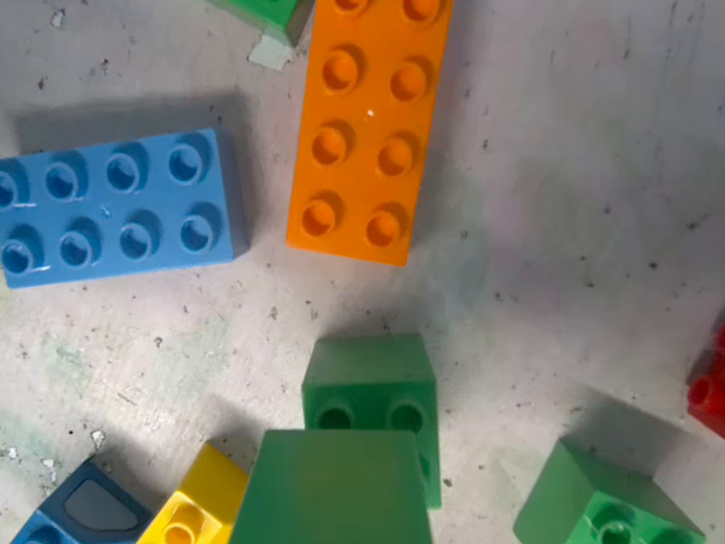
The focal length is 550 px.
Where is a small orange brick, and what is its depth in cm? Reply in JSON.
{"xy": [385, 9], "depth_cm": 13.0}
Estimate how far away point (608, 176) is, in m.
0.153
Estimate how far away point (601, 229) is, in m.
0.156
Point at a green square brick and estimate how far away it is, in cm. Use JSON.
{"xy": [598, 518], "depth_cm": 14.2}
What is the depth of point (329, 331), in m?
0.167
